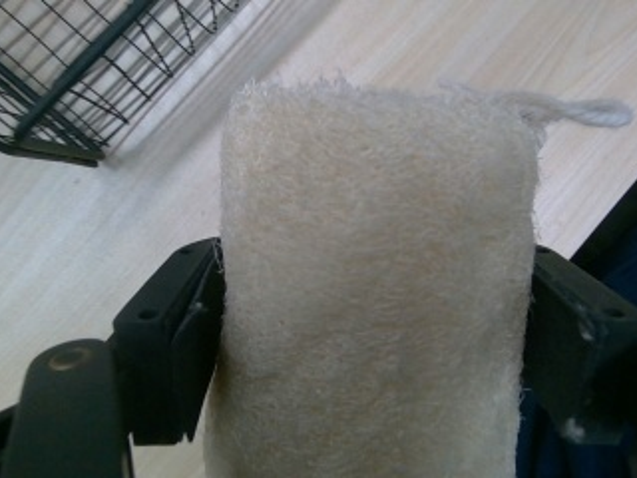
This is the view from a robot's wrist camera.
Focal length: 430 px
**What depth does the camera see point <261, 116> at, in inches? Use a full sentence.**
In this image, the depth of point <261, 116> is roughly 2.8 inches.

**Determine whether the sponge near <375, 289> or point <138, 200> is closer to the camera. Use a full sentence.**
Between point <138, 200> and the sponge near <375, 289>, the nearer to the camera turns out to be the sponge near <375, 289>.

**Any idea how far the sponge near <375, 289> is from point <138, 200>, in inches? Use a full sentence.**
As the crow flies, the sponge near <375, 289> to point <138, 200> is 6.0 inches.

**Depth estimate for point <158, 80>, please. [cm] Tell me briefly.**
Point <158, 80> is at a depth of 18.7 centimetres.

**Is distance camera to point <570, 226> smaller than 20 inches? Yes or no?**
yes

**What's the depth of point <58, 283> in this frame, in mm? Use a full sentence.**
From the viewpoint of this photo, point <58, 283> is 190 millimetres away.

